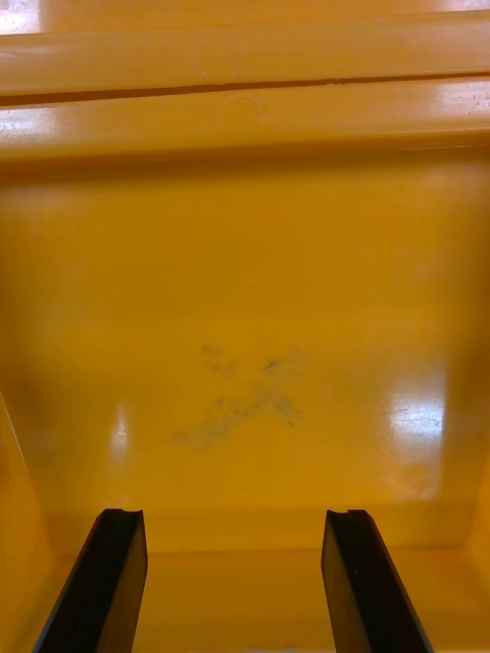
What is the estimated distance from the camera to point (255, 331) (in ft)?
0.724

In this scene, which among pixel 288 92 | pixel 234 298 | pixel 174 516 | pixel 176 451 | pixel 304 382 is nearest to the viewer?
pixel 288 92

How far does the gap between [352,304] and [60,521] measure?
0.806ft

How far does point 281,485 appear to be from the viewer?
265 millimetres

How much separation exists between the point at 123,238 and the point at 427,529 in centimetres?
28.1

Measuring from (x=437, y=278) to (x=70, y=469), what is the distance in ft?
0.814

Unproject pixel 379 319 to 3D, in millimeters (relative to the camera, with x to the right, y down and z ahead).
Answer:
(77, -3, 218)

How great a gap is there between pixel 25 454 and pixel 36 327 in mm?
93

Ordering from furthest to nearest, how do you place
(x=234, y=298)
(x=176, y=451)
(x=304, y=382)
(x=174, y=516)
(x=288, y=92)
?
1. (x=174, y=516)
2. (x=176, y=451)
3. (x=304, y=382)
4. (x=234, y=298)
5. (x=288, y=92)

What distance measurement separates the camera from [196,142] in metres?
0.125

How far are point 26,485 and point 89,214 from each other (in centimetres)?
18.5

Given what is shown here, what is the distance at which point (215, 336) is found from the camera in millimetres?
222

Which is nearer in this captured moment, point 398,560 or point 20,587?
point 20,587

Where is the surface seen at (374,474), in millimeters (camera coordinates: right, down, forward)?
(90, 97, 262)

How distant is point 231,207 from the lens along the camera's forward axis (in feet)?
0.637

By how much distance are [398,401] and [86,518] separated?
0.732 feet

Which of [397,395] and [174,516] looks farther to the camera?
[174,516]

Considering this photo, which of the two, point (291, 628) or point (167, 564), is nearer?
point (291, 628)

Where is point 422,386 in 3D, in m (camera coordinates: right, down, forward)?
(0.109, 0.035, 0.235)

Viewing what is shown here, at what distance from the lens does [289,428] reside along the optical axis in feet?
0.809

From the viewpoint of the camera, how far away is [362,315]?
0.712 feet

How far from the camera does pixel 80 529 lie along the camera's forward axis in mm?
282

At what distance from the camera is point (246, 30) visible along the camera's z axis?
0.113 metres
